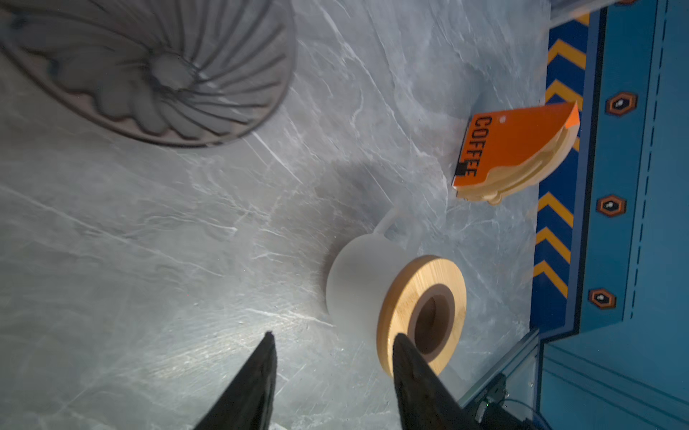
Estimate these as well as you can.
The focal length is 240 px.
(1) If this photo were rotated 90 degrees clockwise, would the dripper at (149, 71) be above or below the orange strip at (522, 149)?
Solution: above
(2) To bring the camera into contact with one of the dripper at (149, 71) or the orange strip at (522, 149), which needs less travel?
Solution: the dripper
(3) If the picture were mirrored vertically, on which side of the orange strip at (522, 149) would the dripper at (149, 71) show up, left or right?
Solution: left
(4) Consider two claims. First: the dripper at (149, 71) is farther from the lens than the orange strip at (522, 149). Second: the orange strip at (522, 149) is farther from the lens than the dripper at (149, 71). Which one is wrong, the first claim or the second claim?
Solution: the first claim
